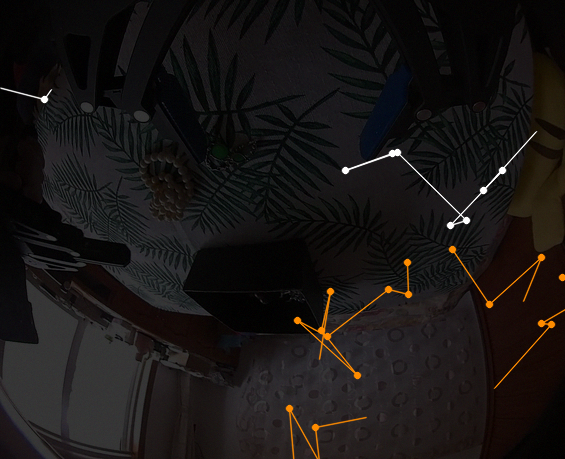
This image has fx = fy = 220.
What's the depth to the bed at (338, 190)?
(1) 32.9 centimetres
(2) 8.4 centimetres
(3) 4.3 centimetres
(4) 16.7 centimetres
4
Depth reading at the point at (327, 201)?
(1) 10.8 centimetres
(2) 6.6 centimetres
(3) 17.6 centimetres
3
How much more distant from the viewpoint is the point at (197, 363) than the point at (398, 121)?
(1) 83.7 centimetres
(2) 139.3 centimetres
2
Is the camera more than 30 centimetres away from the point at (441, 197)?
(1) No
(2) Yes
1
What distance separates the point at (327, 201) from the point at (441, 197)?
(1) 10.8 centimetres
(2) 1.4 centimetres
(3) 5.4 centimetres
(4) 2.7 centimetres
1
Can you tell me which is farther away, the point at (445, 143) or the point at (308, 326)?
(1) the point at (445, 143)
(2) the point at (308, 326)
2
